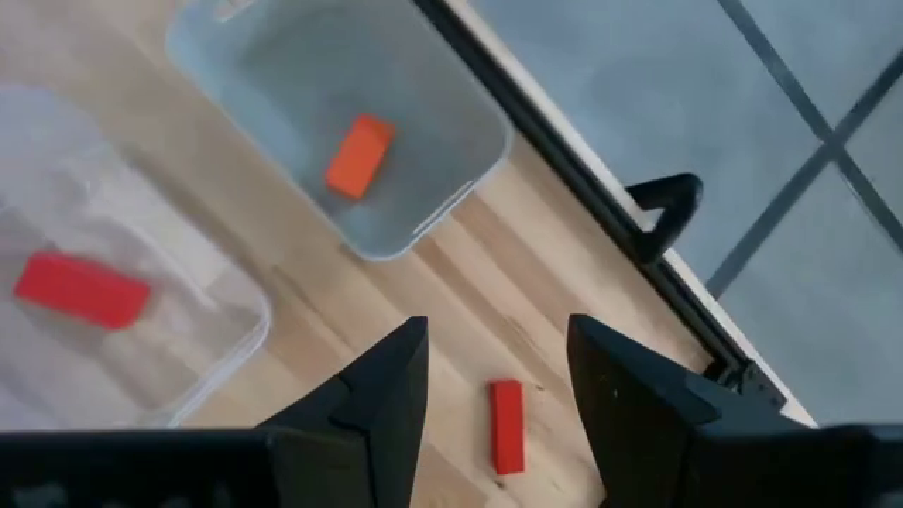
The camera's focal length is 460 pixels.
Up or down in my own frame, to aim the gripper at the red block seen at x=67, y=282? Down.
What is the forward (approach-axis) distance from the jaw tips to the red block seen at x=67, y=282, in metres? 0.167 metres.
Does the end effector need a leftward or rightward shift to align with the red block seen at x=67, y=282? Left.
